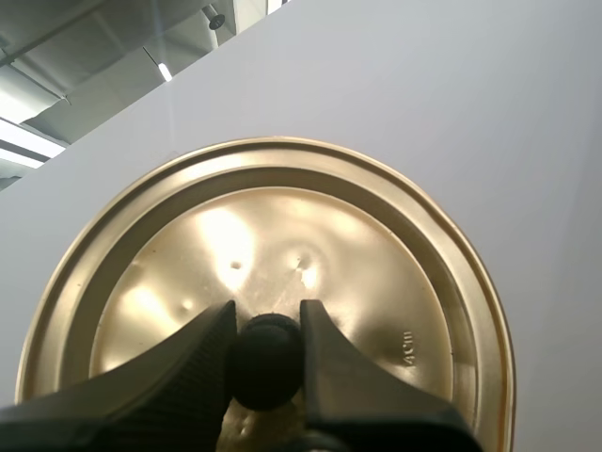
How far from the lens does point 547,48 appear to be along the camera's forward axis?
1.469ft

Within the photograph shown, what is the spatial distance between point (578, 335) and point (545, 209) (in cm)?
16.1

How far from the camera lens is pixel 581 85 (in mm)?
449

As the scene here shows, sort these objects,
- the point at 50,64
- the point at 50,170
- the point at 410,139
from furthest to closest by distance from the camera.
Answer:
1. the point at 50,64
2. the point at 410,139
3. the point at 50,170

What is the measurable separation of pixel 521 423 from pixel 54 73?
174.4 cm

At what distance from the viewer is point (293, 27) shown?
0.414 meters

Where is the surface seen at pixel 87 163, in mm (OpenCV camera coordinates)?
(-221, -60, 364)

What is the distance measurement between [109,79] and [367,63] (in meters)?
1.365

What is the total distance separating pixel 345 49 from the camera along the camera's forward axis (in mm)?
419

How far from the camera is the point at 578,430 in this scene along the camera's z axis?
44.5 centimetres

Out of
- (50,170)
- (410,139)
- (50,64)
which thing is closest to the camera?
(50,170)

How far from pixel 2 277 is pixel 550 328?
0.598 metres

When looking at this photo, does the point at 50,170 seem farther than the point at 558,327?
No

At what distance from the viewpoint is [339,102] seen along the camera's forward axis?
413 mm

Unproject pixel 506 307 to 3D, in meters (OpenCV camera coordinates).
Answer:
(0.236, 0.100, 0.430)

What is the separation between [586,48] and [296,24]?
363 millimetres

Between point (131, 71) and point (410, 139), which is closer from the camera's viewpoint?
point (410, 139)

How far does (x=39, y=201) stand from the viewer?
1.159ft

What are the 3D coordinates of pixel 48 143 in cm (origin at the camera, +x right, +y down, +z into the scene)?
(-80.9, -24.9, 112.9)

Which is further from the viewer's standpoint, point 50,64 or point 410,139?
point 50,64

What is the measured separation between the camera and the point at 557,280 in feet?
1.441

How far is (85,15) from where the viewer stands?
4.426 ft

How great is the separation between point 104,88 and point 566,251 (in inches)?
62.28
